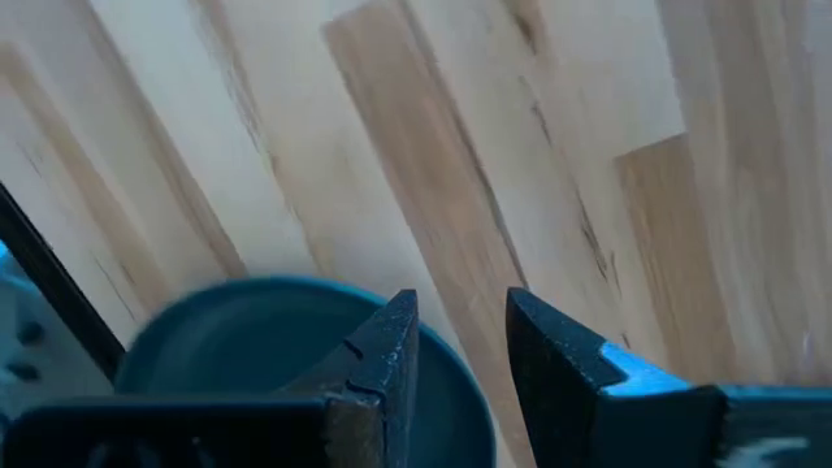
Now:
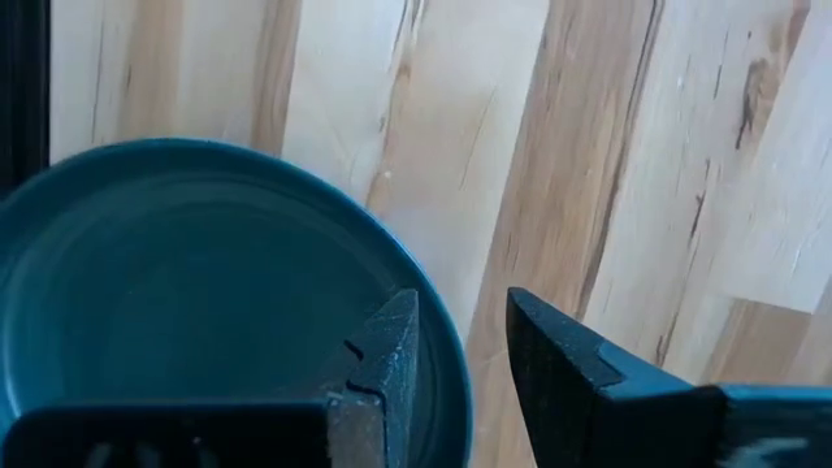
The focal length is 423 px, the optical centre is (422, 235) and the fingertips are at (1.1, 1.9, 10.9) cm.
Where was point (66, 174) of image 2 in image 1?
[139, 351]
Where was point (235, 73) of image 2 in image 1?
[176, 225]
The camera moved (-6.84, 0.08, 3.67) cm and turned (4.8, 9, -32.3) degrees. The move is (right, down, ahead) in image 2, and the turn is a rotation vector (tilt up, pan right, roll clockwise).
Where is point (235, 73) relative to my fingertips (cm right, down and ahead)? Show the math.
In image 1: (176, 225)
Lens distortion: small
Without the rotation = (176, 225) rotated by (-4.8, -9, 32.3) degrees = (124, 98)
Disparity in x = 124 − 235 = -111 px
Pixels from centre = 124 − 422 = -298 px
Depth = (focal length × move right − pixels from centre × move ahead) ÷ disparity = (423 × (-6.84) − (-298) × 3.67) ÷ (-111) = (-2893.32 − (-1093.66)) ÷ (-111) = -1799.66 ÷ (-111) = 16.2 cm
Right of the camera = (x − centre x) × depth ÷ focal length = (235 − 422) × 16.2 ÷ 423 = -7.2 cm
Down from the camera = (y − centre y) × depth ÷ focal length = (73 − 235) × 16.2 ÷ 423 = -6.2 cm
From the fingertips = (right, down, depth) − fingertips = (-7.2, -6.2, 16.2) − (1.1, 1.9, 10.9) = (-8.3, -8.1, 5.3) cm
Between the fingers? no
